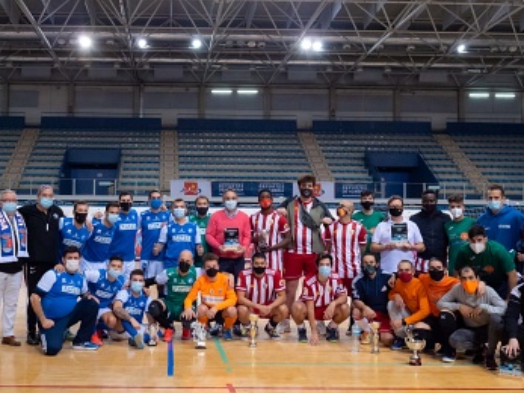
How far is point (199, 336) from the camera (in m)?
7.641
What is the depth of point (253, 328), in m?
7.830
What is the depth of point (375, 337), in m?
7.553
